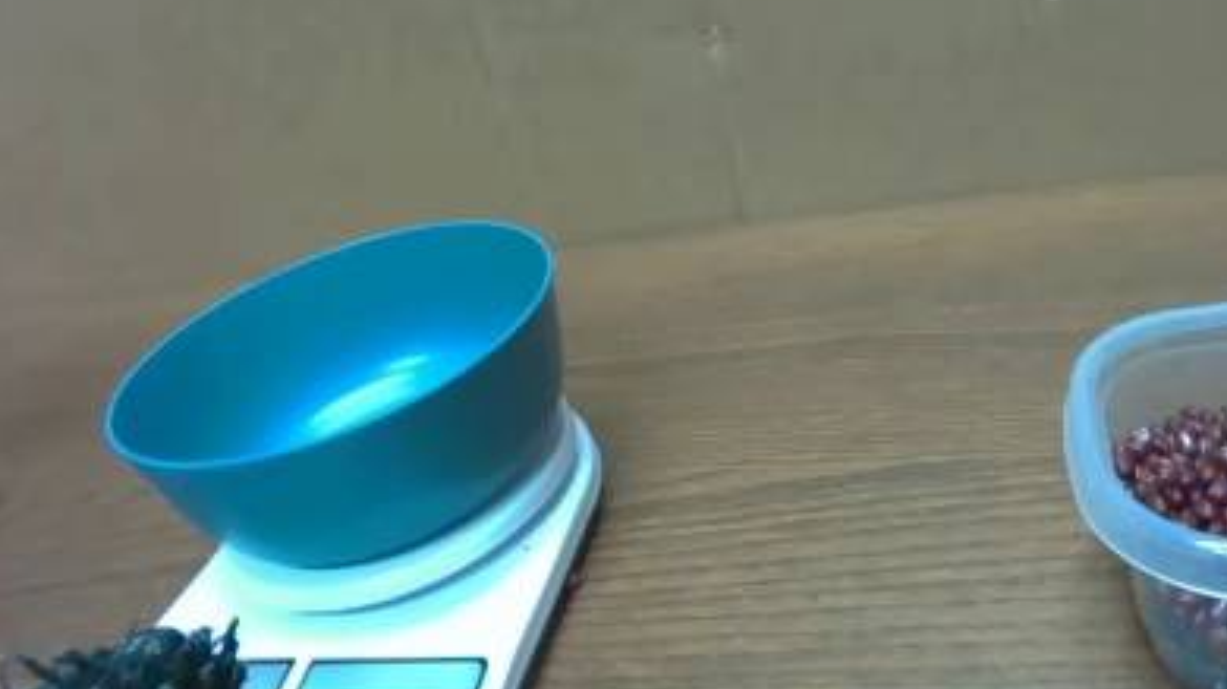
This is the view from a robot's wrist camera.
(1) Can I get the width of the blue bowl at [375, 438]?
Solution: 13.8 centimetres
(2) What's the distance from my viewpoint to the blue bowl at [375, 438]?
Solution: 31.6 centimetres
(3) Estimate the true distance between the white kitchen scale at [388, 646] and the blue bowl at [375, 438].
Solution: 7.6 centimetres
